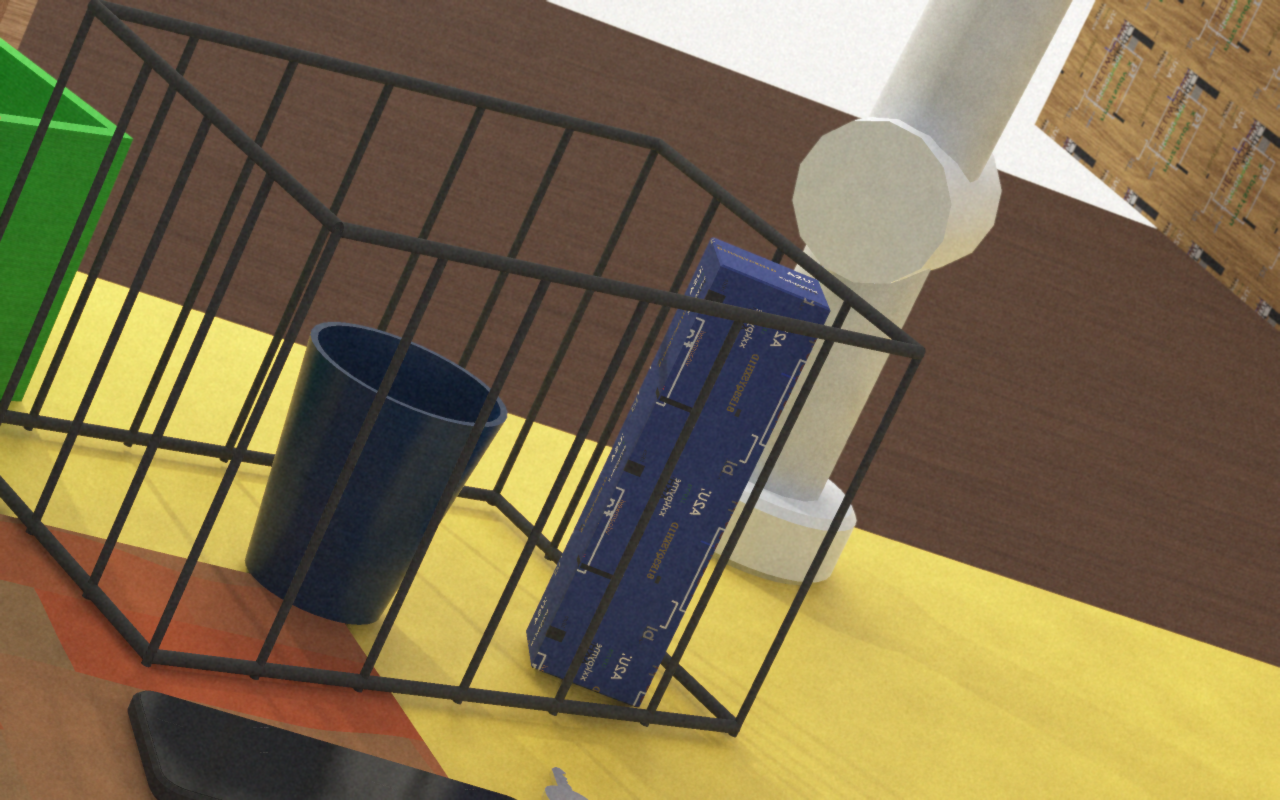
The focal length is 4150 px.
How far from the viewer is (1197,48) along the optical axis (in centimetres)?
680.9

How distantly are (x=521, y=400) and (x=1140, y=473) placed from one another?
114.6cm

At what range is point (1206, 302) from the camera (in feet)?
21.054

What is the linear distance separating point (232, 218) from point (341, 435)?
3.036 meters

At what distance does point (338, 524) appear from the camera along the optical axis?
158.4 centimetres

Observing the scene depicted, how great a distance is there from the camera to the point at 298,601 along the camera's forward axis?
1.599m

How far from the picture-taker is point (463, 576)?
5.638 ft

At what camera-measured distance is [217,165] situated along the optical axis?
15.579 ft

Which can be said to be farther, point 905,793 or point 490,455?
point 490,455

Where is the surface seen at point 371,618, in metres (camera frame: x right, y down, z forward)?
(-0.104, 0.085, 1.615)

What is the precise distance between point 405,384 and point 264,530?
85 mm

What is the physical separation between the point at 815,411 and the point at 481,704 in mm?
334

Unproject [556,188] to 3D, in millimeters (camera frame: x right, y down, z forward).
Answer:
(-107, -271, 5324)

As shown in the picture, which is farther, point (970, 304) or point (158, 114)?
point (970, 304)

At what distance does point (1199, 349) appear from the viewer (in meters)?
6.090

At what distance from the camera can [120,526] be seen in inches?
59.41

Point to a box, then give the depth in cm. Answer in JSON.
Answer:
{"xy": [690, 484], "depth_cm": 162.8}

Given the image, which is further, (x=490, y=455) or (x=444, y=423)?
(x=490, y=455)
